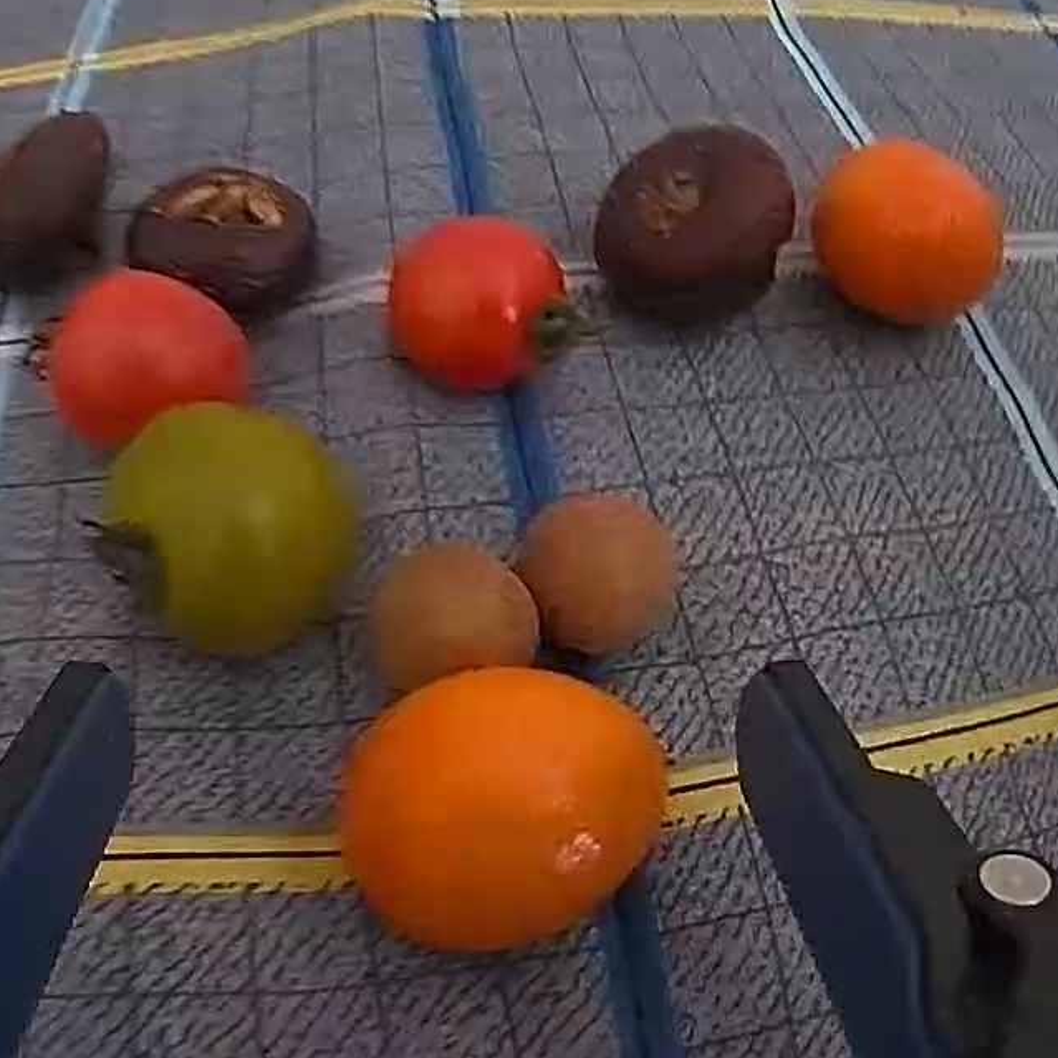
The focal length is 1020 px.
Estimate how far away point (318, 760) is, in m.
0.143
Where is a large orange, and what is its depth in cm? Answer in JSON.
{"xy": [497, 805], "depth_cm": 11.2}
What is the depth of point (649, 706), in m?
0.148
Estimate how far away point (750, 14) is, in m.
0.280
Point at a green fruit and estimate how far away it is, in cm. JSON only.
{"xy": [230, 514], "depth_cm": 13.6}
